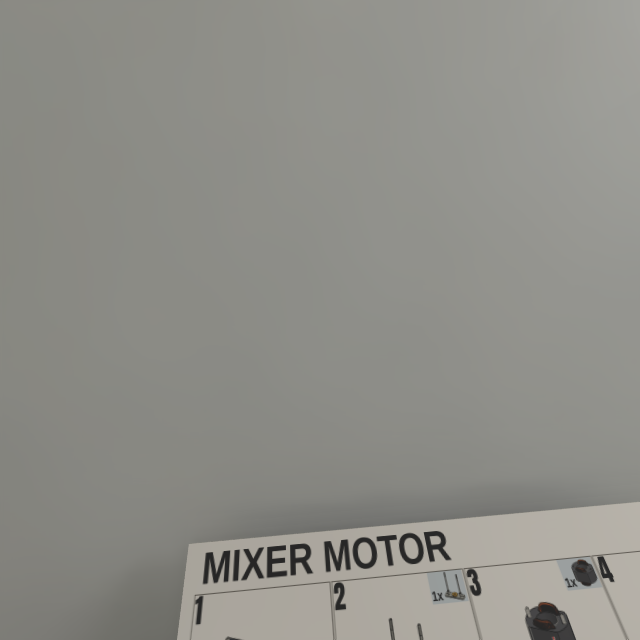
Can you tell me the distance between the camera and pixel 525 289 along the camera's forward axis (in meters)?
0.290

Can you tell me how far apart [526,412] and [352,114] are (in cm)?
34.4

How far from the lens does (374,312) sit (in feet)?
0.933

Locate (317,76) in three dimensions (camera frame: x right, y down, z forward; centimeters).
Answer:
(-0.2, -24.1, 28.5)

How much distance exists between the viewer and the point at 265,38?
28.3 centimetres

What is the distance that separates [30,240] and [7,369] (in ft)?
0.407

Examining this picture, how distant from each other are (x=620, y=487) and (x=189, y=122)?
0.562 meters

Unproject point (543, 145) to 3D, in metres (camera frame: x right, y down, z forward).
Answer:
(0.226, -0.177, 0.292)

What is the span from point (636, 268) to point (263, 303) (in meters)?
0.380

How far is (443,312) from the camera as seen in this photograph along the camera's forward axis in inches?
11.28

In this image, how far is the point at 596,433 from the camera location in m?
0.291

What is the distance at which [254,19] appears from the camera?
0.283m

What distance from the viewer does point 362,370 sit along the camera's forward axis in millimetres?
283

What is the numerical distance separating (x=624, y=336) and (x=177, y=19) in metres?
0.545

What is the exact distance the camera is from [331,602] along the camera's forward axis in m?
0.209

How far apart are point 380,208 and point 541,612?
344 millimetres

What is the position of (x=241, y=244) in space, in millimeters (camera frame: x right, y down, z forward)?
(-77, -74, 281)

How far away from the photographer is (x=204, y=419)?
0.911 feet
